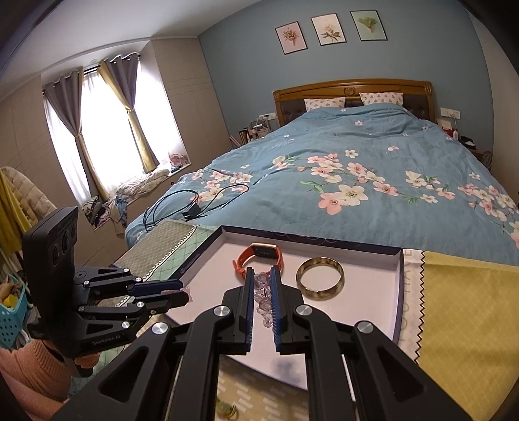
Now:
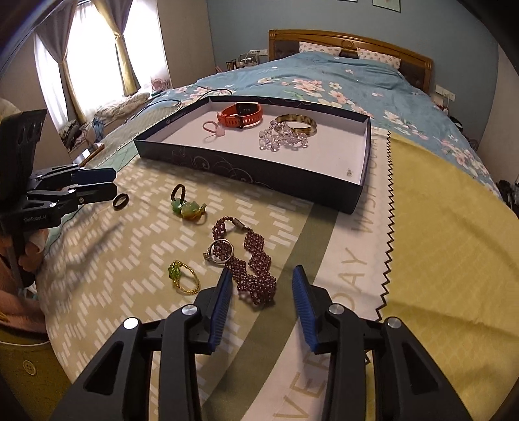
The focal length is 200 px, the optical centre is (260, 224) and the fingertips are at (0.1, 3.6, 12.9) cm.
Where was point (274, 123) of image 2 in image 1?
[298, 280]
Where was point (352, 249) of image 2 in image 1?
out of view
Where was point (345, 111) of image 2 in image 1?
[373, 246]
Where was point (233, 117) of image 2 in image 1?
[252, 273]
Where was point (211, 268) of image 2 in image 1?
out of view
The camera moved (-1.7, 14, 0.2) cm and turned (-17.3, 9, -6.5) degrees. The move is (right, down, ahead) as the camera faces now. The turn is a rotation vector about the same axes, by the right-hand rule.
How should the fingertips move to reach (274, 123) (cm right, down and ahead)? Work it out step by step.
Same point in image 1: (298, 280)
Lens distortion: too large to triangulate
Estimated depth ≈ 23.9 cm
Right of the camera ≈ 1.8 cm
Down from the camera ≈ -13.3 cm
Offset = (right, down, depth) - fingertips = (1.8, -13.3, 23.9) - (0.1, 3.6, 12.9) = (1.7, -16.9, 11.0) cm
Between the fingers? no
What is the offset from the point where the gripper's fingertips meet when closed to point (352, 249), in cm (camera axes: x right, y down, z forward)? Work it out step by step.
Same point in image 1: out of view, so can't triangulate
Estimated depth ≈ 13.6 cm
Right of the camera ≈ 6.8 cm
Down from the camera ≈ 1.9 cm
Offset = (right, down, depth) - fingertips = (6.8, 1.9, 13.6) - (0.1, 3.6, 12.9) = (6.7, -1.7, 0.7) cm
Between the fingers? no
